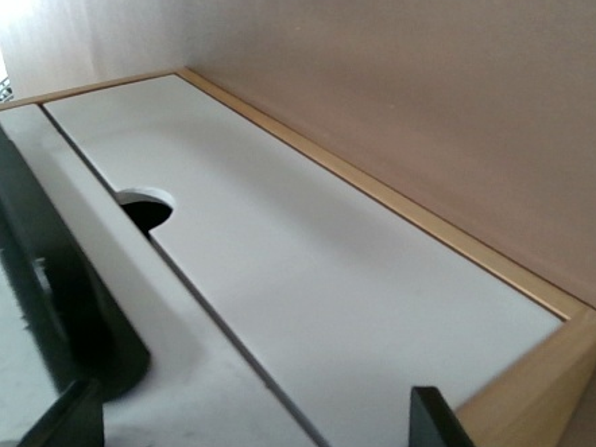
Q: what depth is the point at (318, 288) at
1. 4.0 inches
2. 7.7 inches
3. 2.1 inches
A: 2
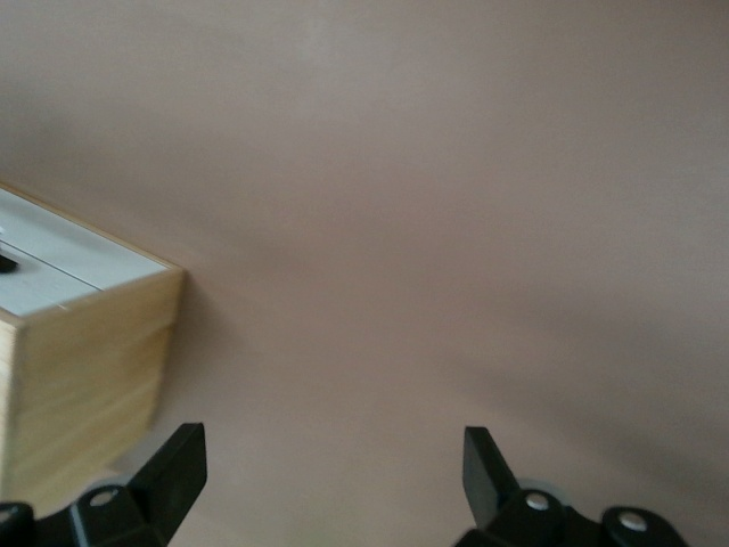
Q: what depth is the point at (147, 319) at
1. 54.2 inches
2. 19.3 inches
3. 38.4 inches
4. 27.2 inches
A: 2
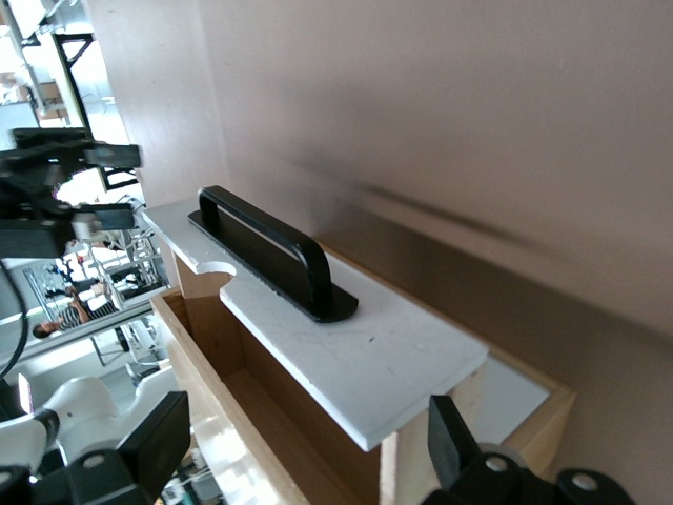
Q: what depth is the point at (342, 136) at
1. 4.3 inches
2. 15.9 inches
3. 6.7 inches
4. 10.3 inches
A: 2
